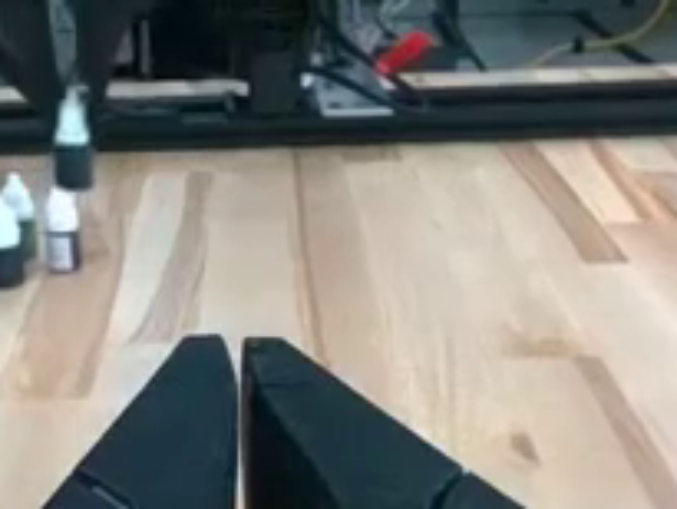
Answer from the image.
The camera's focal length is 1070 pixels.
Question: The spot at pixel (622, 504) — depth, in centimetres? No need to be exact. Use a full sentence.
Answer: Relative to the camera, the spot at pixel (622, 504) sits at a depth of 40 cm.

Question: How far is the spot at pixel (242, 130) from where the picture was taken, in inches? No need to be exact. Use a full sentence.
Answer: The spot at pixel (242, 130) is at a depth of 30 in.

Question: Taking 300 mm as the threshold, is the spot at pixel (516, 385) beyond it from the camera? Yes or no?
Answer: yes

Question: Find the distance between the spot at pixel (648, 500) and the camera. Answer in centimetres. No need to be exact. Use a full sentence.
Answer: Measured from the camera, the spot at pixel (648, 500) is 40 cm away.

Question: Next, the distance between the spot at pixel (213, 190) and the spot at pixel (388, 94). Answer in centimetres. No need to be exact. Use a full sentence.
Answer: The segment joining the spot at pixel (213, 190) and the spot at pixel (388, 94) has a length of 17 cm.

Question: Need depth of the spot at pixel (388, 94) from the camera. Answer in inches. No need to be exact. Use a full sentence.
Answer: The z-distance from the camera to the spot at pixel (388, 94) is 31 in.

